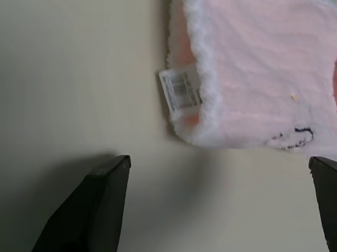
> So how much further back is the small white tag at column 180, row 89 than the spot at column 101, row 232, then? (Unit: centimetres) A rough figure will do. Answer in a sentence.
Relative to the camera, the small white tag at column 180, row 89 is deeper than the spot at column 101, row 232 by 6 cm.
> Depth comparison between the spot at column 158, row 107 and the spot at column 249, row 168: which is farther? Answer in a sentence.
When the spot at column 158, row 107 and the spot at column 249, row 168 are compared by camera distance, the farther is the spot at column 249, row 168.
> Which is the more faraway one, the spot at column 207, row 6 or the towel at column 270, row 89? Answer in a sentence.
Out of the spot at column 207, row 6 and the towel at column 270, row 89, the one further from the camera is the towel at column 270, row 89.
> What's the distance to the spot at column 34, row 177 from the camera position? (Unit: centimetres) A rough figure will do. Answer in a sentence.
The spot at column 34, row 177 has a depth from the camera of 13 cm.
> I want to know how far the spot at column 228, row 186 is from the camera. (Unit: centimetres) A rough figure will do. Answer in a sentence.
The camera is separated from the spot at column 228, row 186 by 19 cm.
> Please determine how far apart the towel at column 270, row 89 and the spot at column 228, row 186 are. (Unit: centimetres) A rough figure will do. Answer in a sentence.
The segment joining the towel at column 270, row 89 and the spot at column 228, row 186 has a length of 6 cm.
> how far away is the spot at column 203, row 9 from the camera in this shot
(Unit: centimetres) A rough figure will do. Answer in a sentence.
From where the picture was taken, the spot at column 203, row 9 is about 15 cm away.
